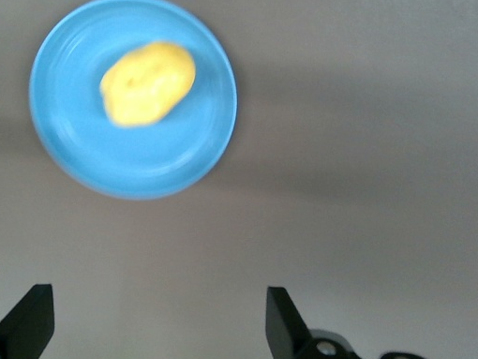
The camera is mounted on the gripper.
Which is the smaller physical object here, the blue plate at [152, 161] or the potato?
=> The potato.
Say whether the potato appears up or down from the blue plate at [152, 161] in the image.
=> Up.
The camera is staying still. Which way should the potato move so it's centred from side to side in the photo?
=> Right.
